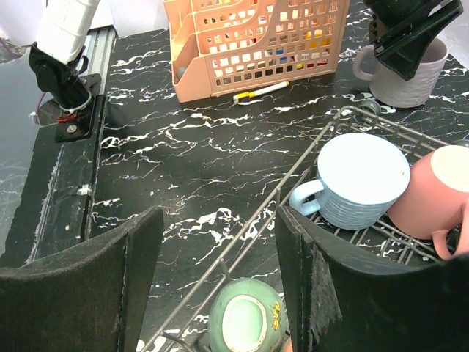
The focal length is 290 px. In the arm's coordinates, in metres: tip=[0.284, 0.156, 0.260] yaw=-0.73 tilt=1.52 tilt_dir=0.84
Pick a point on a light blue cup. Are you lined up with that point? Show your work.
Light blue cup: pixel (363, 171)
Going straight down, the gripper lands at: (241, 294)
Error right in the image ≈ 0.143 m
Error up in the image ≈ 0.120 m
Image right, in the arm's axes = (cos(yaw), sin(yaw)) = (cos(-0.73), sin(-0.73)) = (0.745, -0.667)
Image up, in the arm's axes = (-sin(yaw), cos(yaw)) = (0.667, 0.745)
Move = error right * image right + error up * image up = 0.143 * (0.745, -0.667) + 0.120 * (0.667, 0.745) = (0.187, -0.006) m
Goal = tip + move = (0.284, 0.156) + (0.187, -0.006) = (0.471, 0.150) m
Length of the move = sqrt(0.187^2 + (-0.006)^2) = 0.187 m
Lined up (within 0.02 m)? 0.187 >= 0.02, so no
